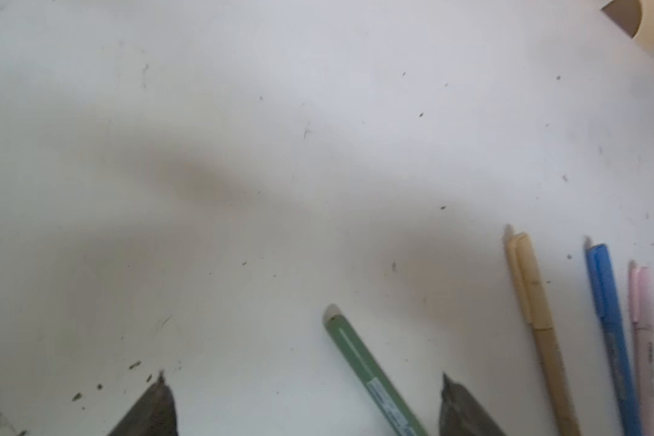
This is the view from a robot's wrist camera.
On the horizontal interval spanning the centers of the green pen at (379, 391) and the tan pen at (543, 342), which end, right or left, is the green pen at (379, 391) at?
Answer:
left
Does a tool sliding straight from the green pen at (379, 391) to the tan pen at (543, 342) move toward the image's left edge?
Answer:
no
